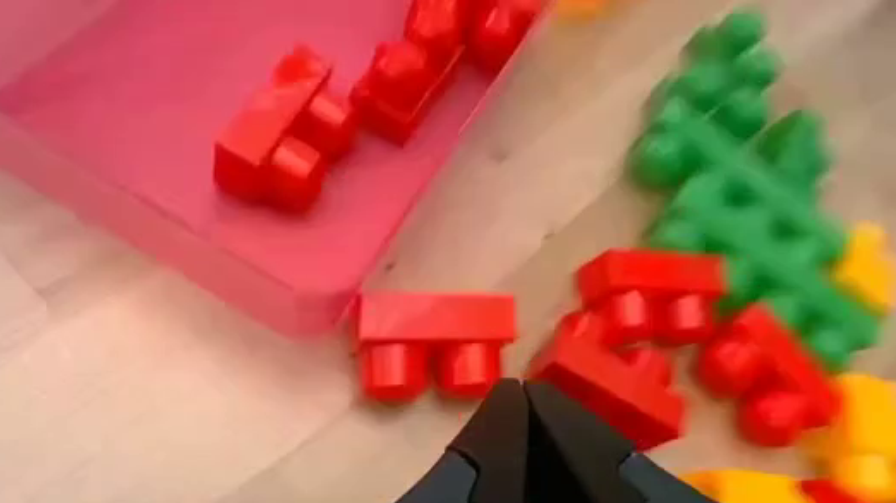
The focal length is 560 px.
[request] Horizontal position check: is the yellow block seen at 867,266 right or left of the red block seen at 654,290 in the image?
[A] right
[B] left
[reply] A
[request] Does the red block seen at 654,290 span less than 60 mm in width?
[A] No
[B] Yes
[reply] B
